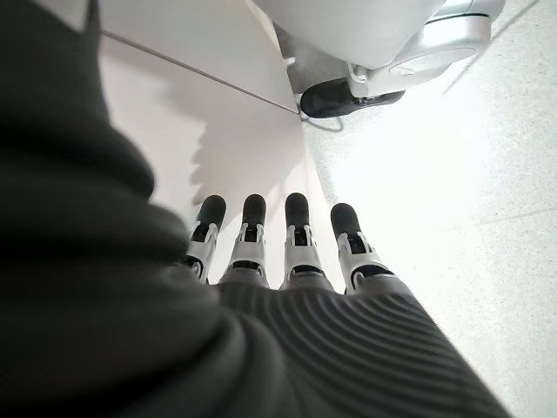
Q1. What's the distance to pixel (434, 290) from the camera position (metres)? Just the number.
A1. 0.531

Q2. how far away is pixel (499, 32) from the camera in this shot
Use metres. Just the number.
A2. 0.389

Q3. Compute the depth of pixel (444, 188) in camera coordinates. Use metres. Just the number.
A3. 0.481

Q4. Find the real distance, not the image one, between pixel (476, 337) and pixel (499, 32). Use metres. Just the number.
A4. 0.558

